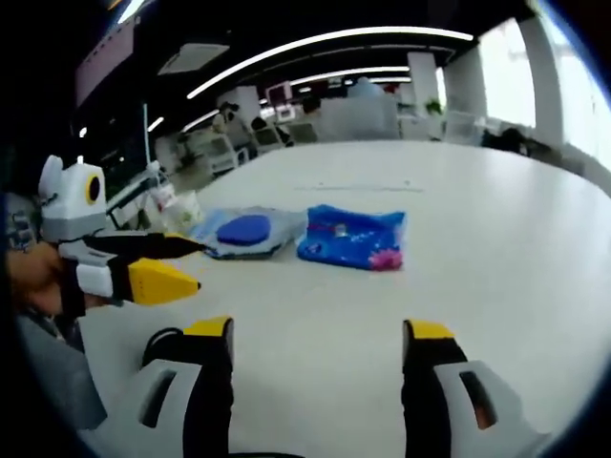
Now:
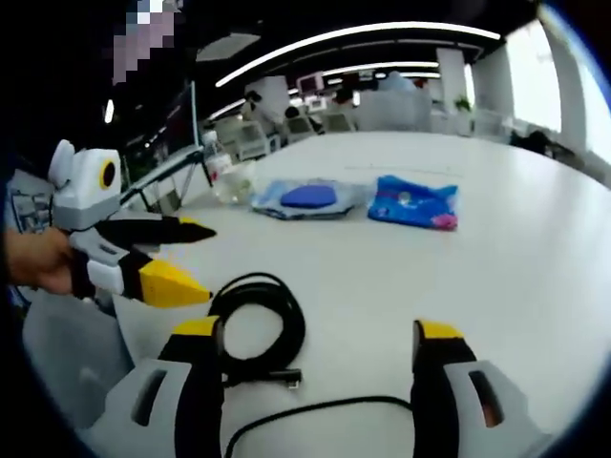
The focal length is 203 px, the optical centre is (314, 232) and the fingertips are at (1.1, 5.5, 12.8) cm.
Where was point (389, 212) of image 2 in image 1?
[322, 249]
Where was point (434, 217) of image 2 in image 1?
[373, 254]
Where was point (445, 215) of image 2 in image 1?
[387, 250]
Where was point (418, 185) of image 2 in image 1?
[357, 214]
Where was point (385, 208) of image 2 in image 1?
[317, 245]
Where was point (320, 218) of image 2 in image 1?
[249, 258]
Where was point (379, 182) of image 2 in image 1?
[310, 214]
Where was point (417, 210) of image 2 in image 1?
[354, 246]
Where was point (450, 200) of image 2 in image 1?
[396, 231]
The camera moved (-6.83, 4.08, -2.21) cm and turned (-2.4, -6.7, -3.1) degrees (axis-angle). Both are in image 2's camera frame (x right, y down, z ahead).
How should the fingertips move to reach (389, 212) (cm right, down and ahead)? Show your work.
Same point in image 1: (322, 249)
Lens distortion: too large to triangulate
Depth by eye ≈ 27.2 cm
Right of the camera ≈ 10.6 cm
Down from the camera ≈ -2.9 cm
From the fingertips = (right, down, depth) − fingertips = (10.6, -2.9, 27.2) − (1.1, 5.5, 12.8) = (9.5, -8.4, 14.4) cm
Between the fingers? no
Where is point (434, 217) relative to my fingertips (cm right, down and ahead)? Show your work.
Same point in image 1: (373, 254)
Lens distortion: too large to triangulate
Depth by eye ≈ 23.8 cm
Right of the camera ≈ 16.1 cm
Down from the camera ≈ -2.1 cm
From the fingertips = (right, down, depth) − fingertips = (16.1, -2.1, 23.8) − (1.1, 5.5, 12.8) = (15.0, -7.6, 11.0) cm
Between the fingers? no
